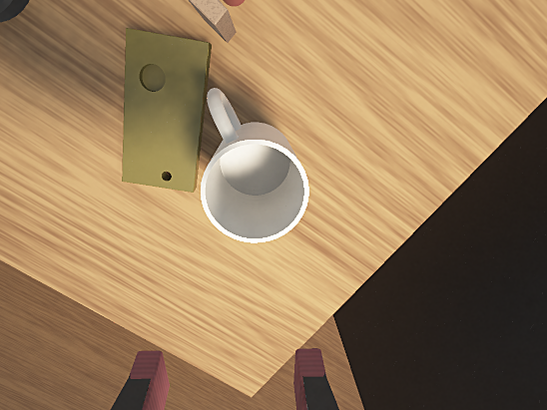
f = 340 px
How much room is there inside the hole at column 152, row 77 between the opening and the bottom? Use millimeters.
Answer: ~7 mm
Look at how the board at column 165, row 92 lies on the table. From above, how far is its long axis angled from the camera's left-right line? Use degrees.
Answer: ~80 deg
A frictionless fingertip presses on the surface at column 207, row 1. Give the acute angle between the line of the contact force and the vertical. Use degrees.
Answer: ~0 deg
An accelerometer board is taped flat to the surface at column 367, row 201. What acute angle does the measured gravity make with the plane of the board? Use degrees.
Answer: ~90 deg
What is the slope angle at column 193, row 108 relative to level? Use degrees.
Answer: ~0 deg
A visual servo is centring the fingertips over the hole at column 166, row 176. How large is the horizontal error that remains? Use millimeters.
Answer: ~74 mm
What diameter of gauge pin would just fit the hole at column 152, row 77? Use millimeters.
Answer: ~22 mm
